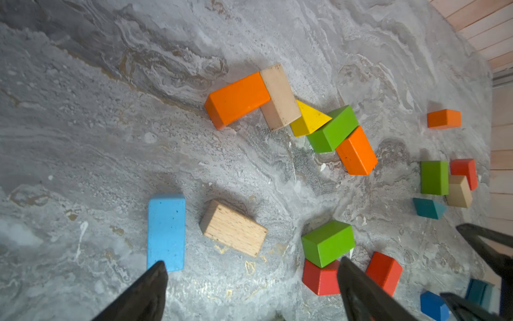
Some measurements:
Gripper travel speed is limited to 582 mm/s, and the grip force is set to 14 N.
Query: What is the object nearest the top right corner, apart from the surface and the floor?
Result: It is an orange block.
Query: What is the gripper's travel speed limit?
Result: The travel speed limit is 582 mm/s.
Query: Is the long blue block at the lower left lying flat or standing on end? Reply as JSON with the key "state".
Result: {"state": "lying flat"}
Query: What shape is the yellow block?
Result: The yellow block is triangular.
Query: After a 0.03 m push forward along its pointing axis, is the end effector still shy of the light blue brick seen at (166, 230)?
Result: yes
